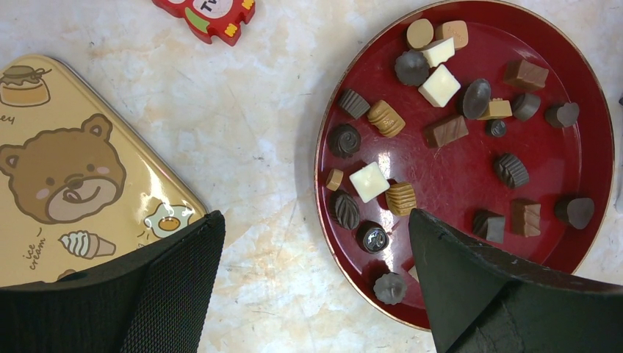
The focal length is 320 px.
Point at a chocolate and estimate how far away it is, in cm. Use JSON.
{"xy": [344, 137], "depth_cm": 26.5}
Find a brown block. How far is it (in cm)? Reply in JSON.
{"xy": [444, 132], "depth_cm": 28.4}
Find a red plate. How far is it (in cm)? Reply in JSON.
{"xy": [565, 154], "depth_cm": 32.9}
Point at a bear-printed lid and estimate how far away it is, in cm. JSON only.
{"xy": [96, 198], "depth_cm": 24.0}
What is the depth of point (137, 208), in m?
0.247
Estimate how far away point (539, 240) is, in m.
0.331
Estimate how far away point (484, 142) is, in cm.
30.9
